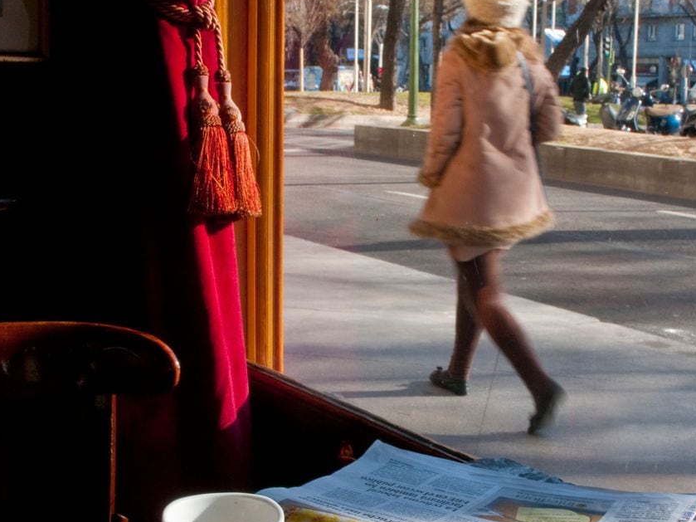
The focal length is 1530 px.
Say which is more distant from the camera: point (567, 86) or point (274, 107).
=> point (274, 107)
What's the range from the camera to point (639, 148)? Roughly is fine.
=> 1.9 m
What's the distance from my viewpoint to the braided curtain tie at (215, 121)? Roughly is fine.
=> 1.8 m
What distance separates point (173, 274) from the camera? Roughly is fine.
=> 1.9 m
